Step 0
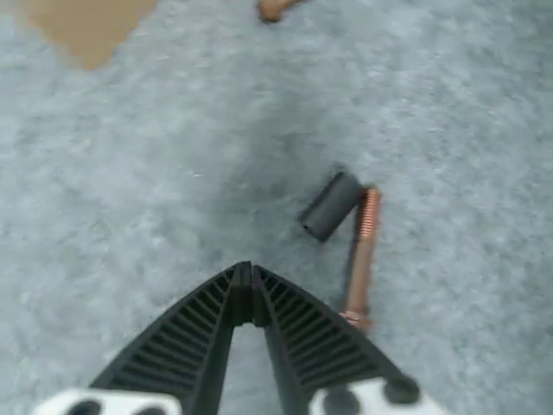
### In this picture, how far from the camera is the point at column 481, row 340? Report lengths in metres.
0.195

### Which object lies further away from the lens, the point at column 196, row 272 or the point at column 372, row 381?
point at column 196, row 272

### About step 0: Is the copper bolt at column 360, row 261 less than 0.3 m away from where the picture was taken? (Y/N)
Y.

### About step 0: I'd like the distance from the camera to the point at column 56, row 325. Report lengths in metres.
0.211

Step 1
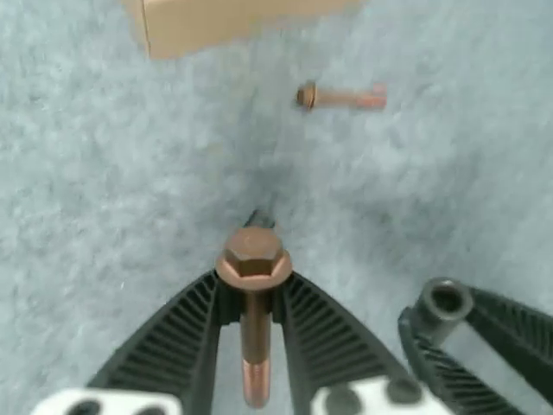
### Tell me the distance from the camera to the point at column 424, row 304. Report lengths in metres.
0.157

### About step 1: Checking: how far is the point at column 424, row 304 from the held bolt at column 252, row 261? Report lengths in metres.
0.084

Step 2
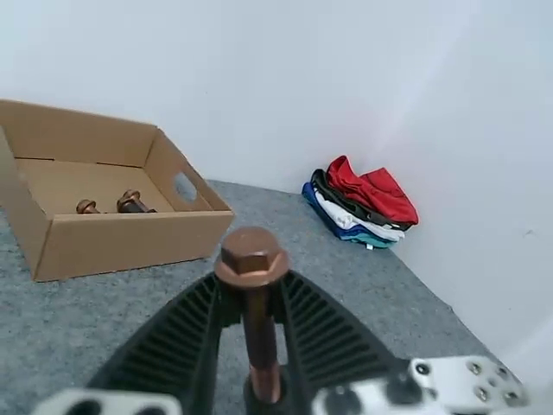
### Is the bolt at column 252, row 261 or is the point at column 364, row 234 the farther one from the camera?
point at column 364, row 234

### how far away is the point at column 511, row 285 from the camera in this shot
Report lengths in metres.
0.626

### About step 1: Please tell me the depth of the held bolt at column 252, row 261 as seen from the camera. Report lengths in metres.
0.112

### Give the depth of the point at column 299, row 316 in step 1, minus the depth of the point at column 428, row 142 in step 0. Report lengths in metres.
-0.112

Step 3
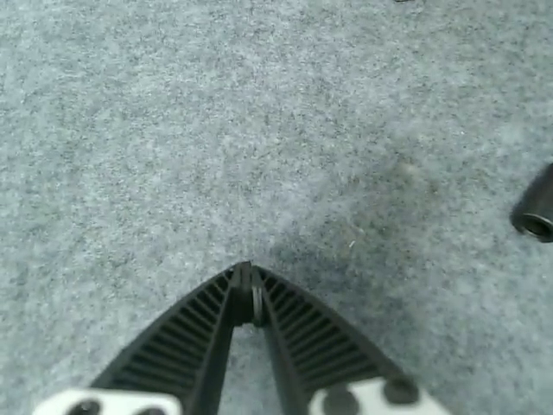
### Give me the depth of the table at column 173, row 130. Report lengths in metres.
0.201

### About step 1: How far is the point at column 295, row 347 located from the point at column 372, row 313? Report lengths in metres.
0.215

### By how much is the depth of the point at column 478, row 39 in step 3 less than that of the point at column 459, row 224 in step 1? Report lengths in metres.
0.107

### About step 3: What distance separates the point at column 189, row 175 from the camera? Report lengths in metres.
0.190

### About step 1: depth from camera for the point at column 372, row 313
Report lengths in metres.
0.293

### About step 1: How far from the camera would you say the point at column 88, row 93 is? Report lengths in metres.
0.273

